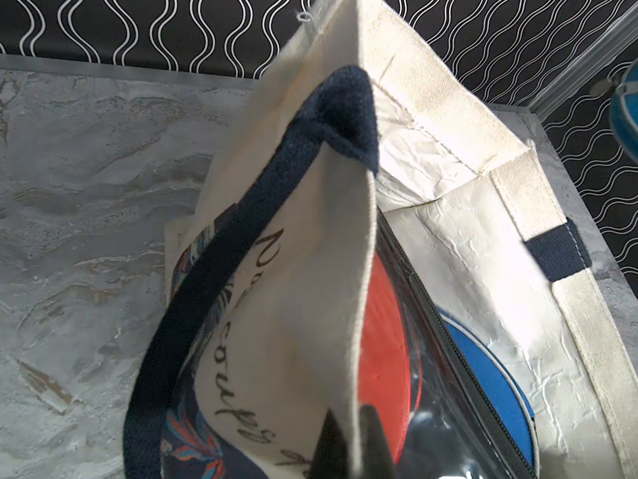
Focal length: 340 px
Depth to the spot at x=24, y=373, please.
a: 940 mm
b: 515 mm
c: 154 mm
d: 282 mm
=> d
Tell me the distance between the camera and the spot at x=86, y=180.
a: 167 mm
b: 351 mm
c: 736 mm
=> b
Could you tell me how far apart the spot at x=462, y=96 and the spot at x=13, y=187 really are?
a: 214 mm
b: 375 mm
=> b
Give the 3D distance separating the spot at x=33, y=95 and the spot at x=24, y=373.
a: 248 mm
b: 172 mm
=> a
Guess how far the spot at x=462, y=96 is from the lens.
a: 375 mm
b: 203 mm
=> b
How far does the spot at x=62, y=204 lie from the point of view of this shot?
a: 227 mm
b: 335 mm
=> b
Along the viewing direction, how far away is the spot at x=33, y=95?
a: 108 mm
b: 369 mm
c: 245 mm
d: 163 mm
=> b
